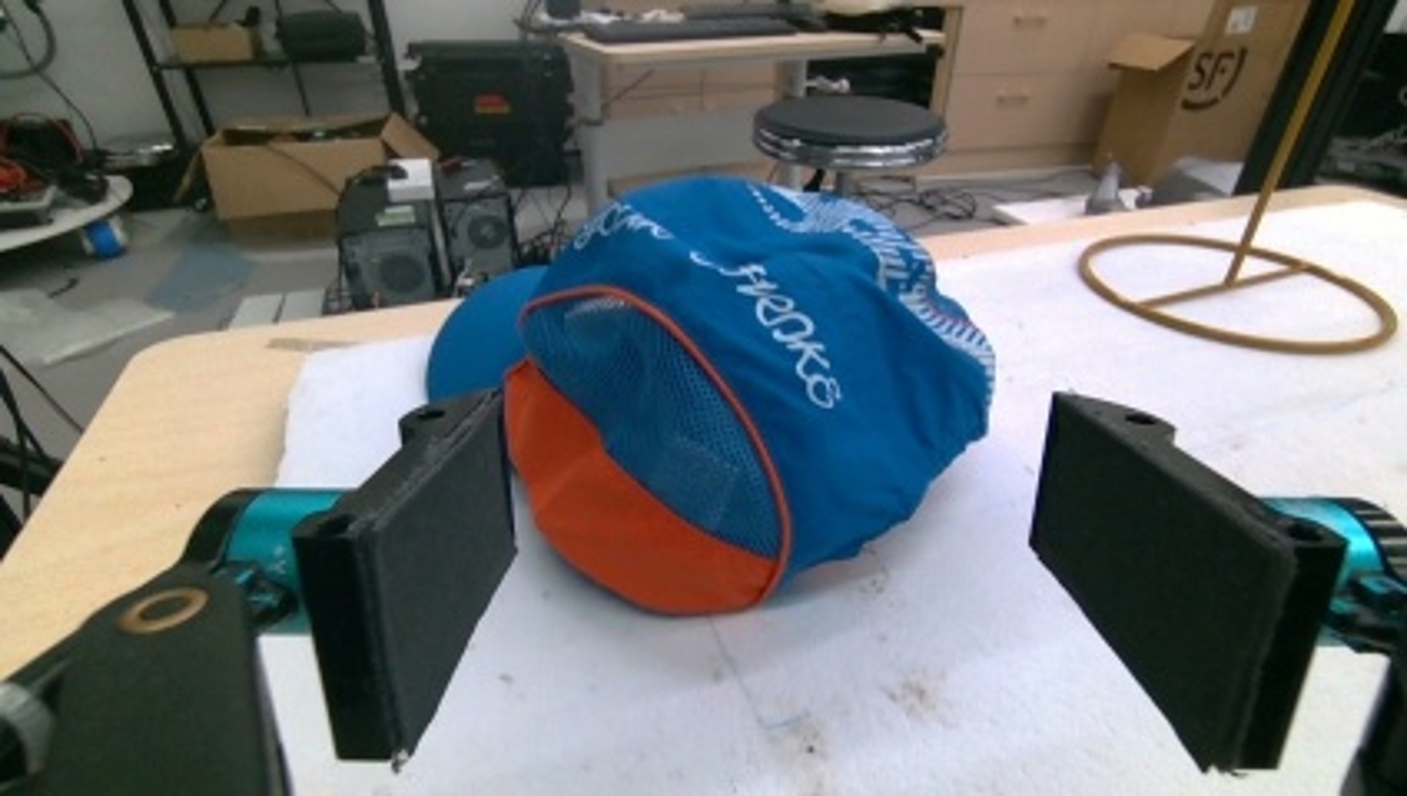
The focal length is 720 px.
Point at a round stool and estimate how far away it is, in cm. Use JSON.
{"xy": [847, 134], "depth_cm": 109.1}
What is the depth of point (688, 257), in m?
0.202
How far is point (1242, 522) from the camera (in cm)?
6.9
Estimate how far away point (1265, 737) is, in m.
0.070
